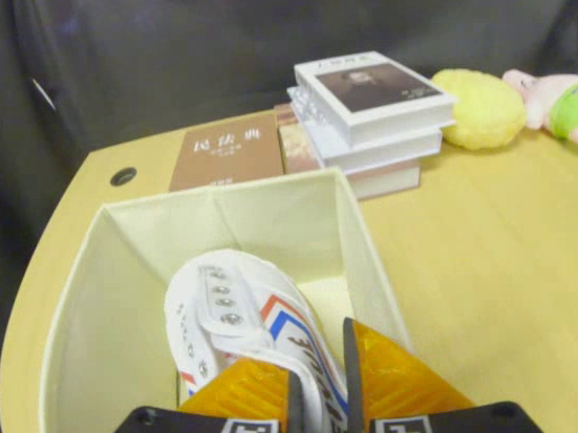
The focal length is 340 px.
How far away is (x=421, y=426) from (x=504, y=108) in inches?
20.43

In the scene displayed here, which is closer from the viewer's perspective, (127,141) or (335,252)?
(335,252)

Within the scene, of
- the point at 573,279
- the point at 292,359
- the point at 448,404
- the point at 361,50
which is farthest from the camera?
the point at 361,50

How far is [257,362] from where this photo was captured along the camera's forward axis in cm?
12.0

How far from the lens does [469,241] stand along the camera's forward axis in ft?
1.204

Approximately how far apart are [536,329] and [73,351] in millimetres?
400

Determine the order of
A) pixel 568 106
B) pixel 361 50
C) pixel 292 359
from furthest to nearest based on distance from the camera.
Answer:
pixel 361 50 > pixel 568 106 > pixel 292 359

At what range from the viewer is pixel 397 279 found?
35.5cm

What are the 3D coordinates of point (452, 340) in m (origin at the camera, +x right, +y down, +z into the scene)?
(0.155, 0.142, 0.290)

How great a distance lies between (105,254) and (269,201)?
0.143 meters

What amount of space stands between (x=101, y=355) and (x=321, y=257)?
22.0cm

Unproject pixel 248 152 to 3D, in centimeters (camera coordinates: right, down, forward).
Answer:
(-6.8, -11.9, 55.2)

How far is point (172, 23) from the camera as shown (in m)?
0.617

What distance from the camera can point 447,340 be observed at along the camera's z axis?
291 millimetres

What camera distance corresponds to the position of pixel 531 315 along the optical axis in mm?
278

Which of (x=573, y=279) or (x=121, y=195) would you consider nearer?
(x=573, y=279)

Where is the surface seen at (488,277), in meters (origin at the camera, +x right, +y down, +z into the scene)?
(0.214, 0.080, 0.326)

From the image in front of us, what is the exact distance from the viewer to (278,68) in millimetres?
736

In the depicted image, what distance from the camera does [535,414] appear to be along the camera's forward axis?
203 mm

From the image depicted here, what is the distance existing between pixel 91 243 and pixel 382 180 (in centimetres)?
34.9

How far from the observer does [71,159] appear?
0.787 m

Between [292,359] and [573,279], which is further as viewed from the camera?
[573,279]

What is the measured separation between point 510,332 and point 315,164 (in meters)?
0.335
